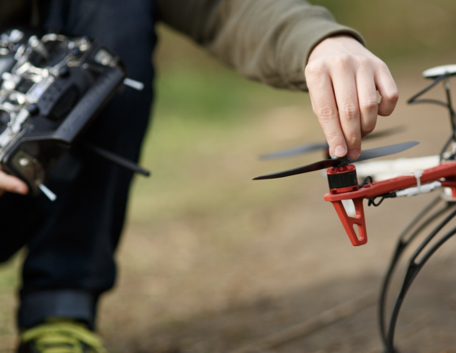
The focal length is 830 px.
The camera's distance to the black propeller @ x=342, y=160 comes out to 79.4 cm.
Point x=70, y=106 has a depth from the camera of 103.4 cm.
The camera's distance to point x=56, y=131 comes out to 99.7 cm.
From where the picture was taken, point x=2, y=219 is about 113.4 cm away.
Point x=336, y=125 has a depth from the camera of 78.8 cm.
